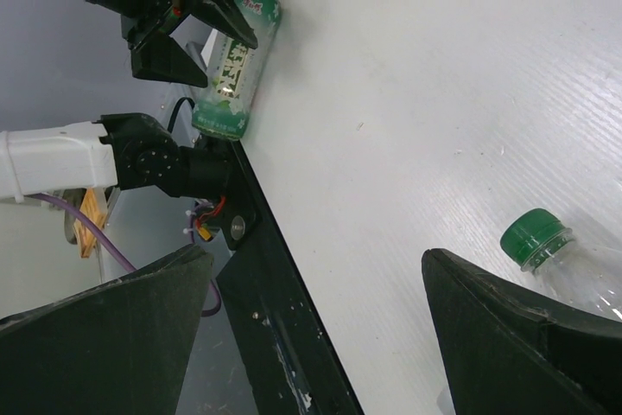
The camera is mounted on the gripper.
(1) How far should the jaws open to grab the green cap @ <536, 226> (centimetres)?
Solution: Roughly 1.8 cm.
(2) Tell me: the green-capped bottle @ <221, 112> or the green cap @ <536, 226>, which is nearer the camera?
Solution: I'd say the green cap.
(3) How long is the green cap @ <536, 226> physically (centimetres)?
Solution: Roughly 3.1 cm.
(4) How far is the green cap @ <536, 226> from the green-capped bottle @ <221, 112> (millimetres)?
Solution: approx 370 mm
